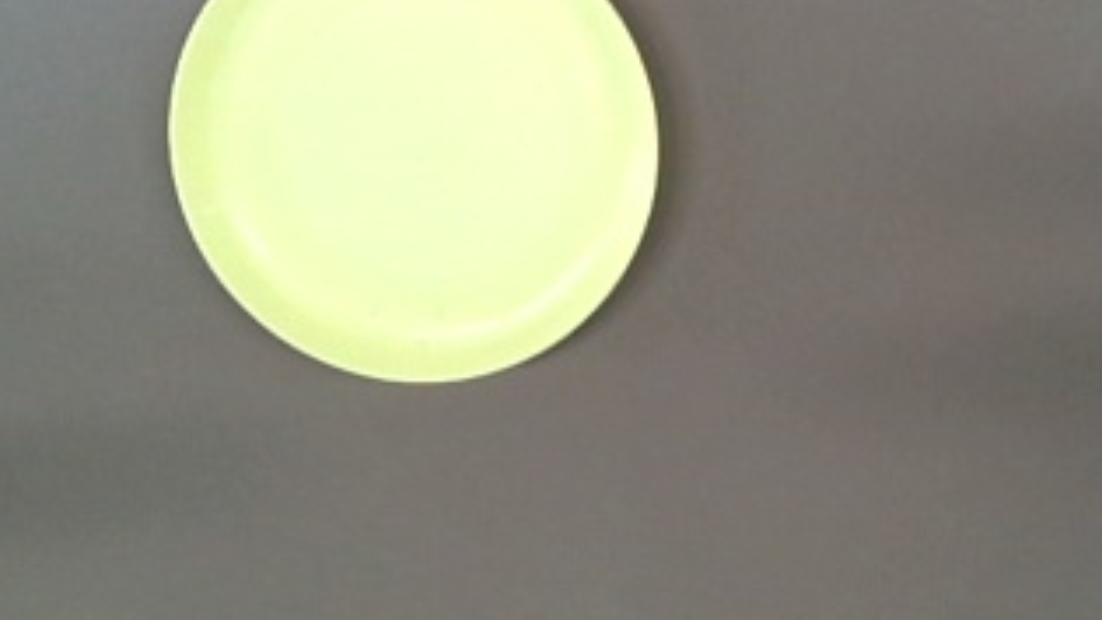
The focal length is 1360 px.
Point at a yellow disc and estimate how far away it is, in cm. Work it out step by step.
Pixel: (414, 134)
Endpoints: (169, 140), (655, 140)
Size in pixels = 655 − 169 = 486 px
Physical size ≈ 19.0 cm
Depth = focal length × physical size ÷ size in pixels = 1360 × 19.0 ÷ 486 = 53.2 cm
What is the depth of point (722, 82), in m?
0.526
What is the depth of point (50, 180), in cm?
54.3
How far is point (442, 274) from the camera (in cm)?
53.8
